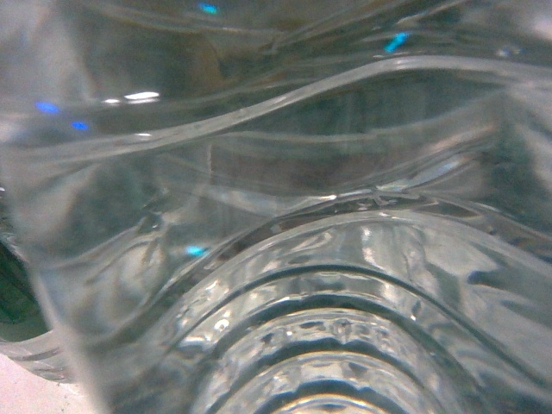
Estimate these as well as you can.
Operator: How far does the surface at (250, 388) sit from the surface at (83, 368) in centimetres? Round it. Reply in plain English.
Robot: The Euclidean distance from the surface at (83, 368) to the surface at (250, 388) measures 9 cm.
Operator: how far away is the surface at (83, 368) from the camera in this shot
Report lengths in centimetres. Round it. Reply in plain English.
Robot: The surface at (83, 368) appears at a camera distance of 17 cm.
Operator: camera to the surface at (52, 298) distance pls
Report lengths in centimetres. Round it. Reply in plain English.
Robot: The distance between the lens and the surface at (52, 298) is 14 cm.
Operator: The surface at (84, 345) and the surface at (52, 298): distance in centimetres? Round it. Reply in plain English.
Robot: A string stretched from the surface at (84, 345) to the surface at (52, 298) would measure 3 cm.
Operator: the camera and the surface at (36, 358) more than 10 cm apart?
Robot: yes
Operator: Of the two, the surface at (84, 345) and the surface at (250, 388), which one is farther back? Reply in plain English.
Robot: As for the surface at (84, 345) and the surface at (250, 388), the farther away is the surface at (84, 345).
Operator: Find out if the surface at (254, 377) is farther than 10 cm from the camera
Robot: yes
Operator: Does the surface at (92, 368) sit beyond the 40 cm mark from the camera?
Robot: no
